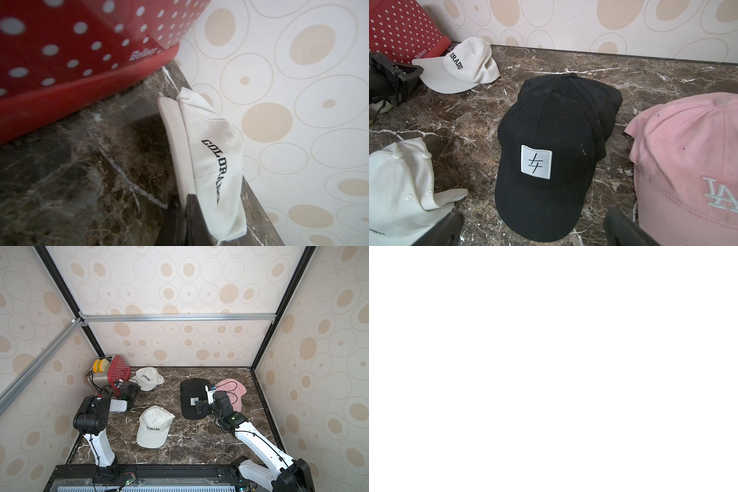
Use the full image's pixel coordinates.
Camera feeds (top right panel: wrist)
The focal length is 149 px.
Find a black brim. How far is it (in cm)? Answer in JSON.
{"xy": [533, 230], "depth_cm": 23.6}
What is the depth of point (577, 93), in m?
0.253
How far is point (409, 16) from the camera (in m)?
0.458
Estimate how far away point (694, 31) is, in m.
0.358
